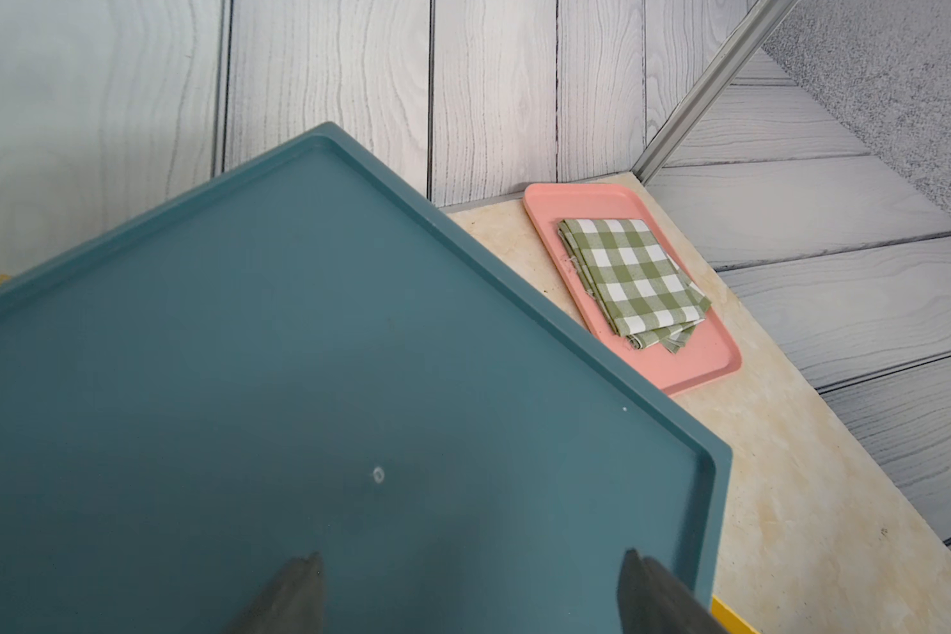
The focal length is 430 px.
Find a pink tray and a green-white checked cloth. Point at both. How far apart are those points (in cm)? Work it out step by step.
Pink tray: at (708, 359), depth ≈ 53.6 cm
Green-white checked cloth: at (652, 302), depth ≈ 52.7 cm
Gap across the image ≈ 9.8 cm
Depth gap = 53.6 - 52.7 = 0.9 cm
Distance = √(gap across the image² + depth gap²) = √(9.8² + 0.9²) = 9.8 cm
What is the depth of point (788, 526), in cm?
45.8
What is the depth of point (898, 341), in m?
0.562
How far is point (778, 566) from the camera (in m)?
0.428
